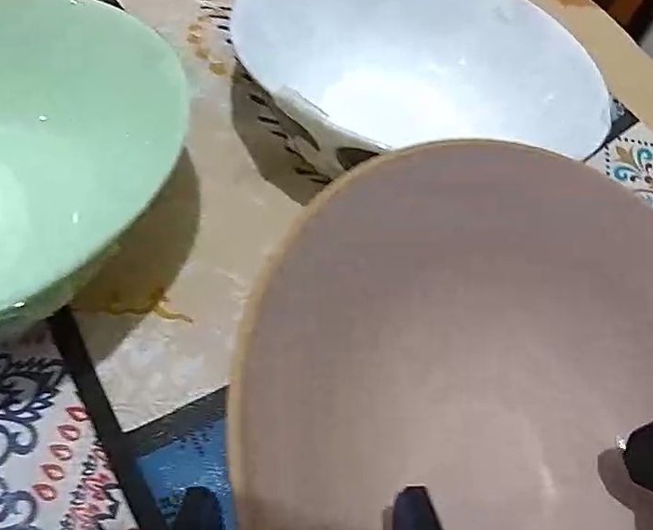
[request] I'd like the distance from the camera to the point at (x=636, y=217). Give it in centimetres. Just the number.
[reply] 14.6
